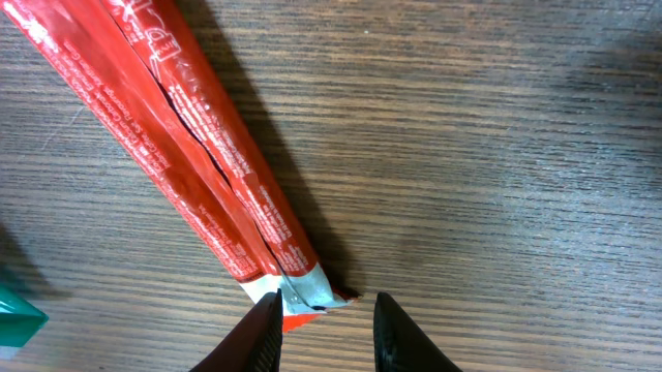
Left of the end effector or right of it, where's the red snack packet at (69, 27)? Left for the red snack packet at (69, 27).
